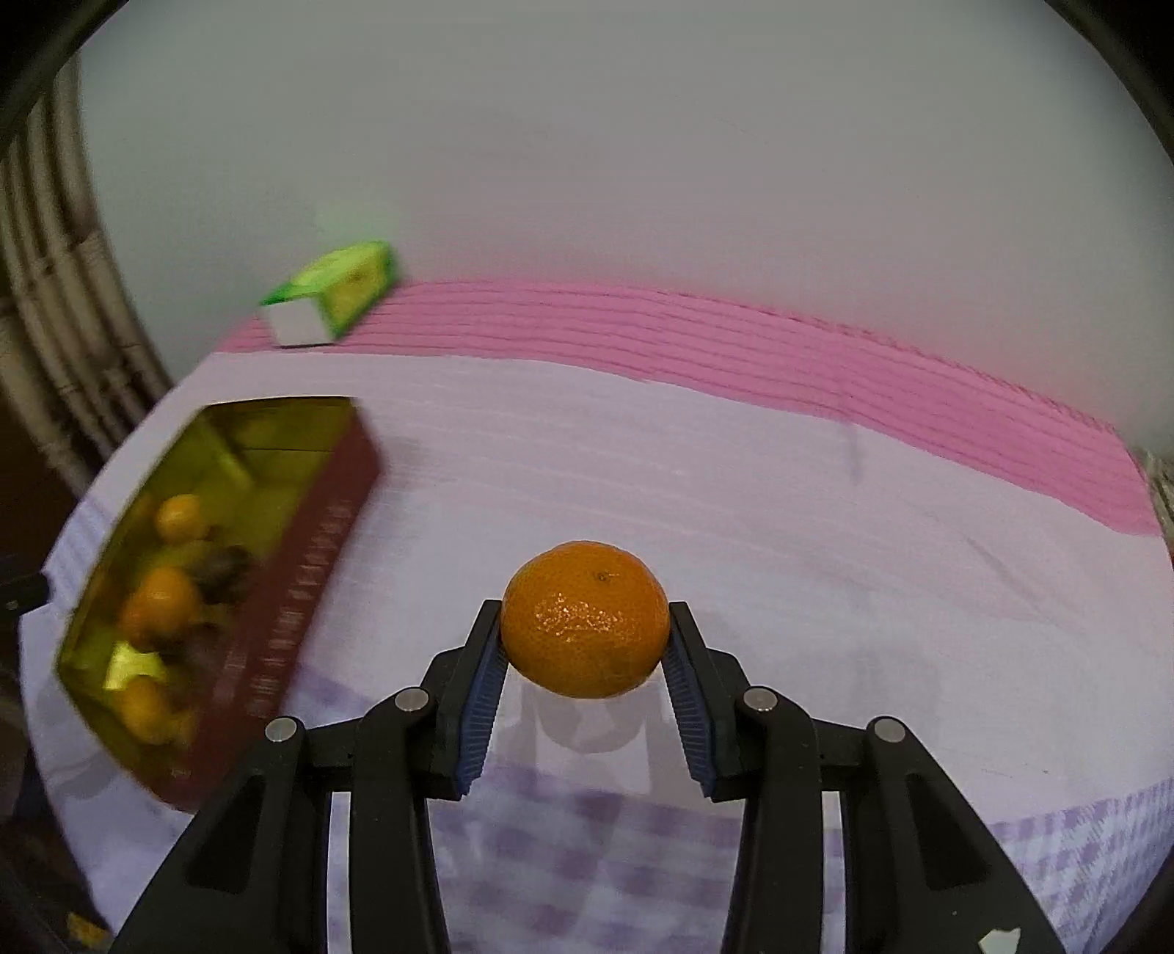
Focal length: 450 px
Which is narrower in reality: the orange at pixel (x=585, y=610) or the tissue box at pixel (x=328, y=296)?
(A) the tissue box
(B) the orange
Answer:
(B)
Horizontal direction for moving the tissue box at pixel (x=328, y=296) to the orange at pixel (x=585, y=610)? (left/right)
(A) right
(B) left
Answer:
(A)
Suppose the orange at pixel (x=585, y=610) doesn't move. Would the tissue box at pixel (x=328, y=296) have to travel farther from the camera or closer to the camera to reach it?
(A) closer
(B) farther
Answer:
(A)
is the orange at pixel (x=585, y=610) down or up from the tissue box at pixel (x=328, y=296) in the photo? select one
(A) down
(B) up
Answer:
(A)
